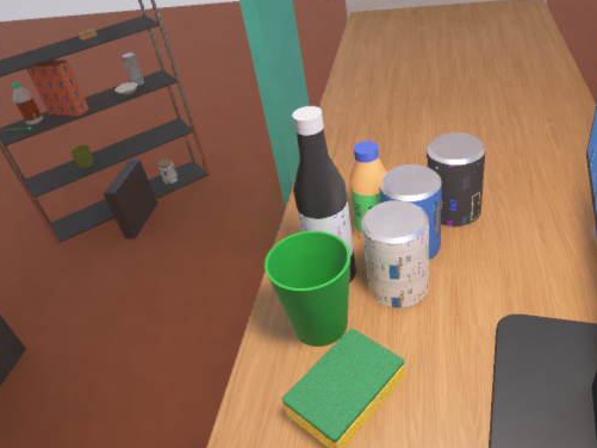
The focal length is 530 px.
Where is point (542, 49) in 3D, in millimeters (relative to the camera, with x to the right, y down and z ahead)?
(520, -372, 1109)

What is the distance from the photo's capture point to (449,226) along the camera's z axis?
0.722 metres

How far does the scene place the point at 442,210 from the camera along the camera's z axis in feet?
2.320

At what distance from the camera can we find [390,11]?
1.429 meters

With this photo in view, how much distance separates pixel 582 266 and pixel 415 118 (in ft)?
1.426

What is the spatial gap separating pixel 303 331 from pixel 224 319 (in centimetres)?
136.4

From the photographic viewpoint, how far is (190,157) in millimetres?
2833

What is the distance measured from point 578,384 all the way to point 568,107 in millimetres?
581

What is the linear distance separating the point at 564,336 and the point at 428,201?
204mm

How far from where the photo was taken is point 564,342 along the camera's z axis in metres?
0.543

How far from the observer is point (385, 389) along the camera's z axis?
0.528m

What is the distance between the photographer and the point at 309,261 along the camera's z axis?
0.616 metres

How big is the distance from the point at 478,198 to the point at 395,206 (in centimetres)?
16.2

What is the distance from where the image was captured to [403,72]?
112.5 cm

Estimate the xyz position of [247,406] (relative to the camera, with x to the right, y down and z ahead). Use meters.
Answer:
(-0.053, 0.190, 0.561)

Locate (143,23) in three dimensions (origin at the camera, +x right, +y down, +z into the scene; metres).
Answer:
(-0.639, -0.832, 2.240)

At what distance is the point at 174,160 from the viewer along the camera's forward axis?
283.9 cm
